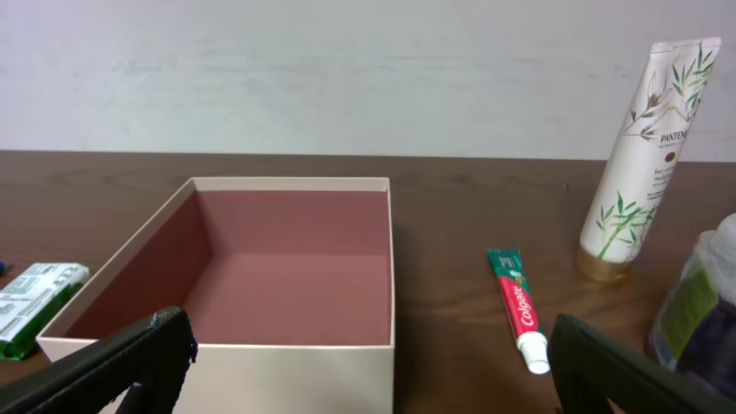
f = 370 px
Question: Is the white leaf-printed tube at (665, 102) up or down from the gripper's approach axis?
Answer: up

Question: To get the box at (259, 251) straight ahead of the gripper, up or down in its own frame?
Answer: down

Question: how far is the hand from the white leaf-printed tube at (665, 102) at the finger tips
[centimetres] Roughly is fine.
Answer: 30

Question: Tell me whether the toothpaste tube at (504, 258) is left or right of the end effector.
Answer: right

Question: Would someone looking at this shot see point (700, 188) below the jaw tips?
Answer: no

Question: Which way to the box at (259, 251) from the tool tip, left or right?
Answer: left

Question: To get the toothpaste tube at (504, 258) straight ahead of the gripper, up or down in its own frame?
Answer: down

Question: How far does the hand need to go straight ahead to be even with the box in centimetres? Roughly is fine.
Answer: 27

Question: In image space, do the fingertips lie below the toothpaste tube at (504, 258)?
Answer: yes

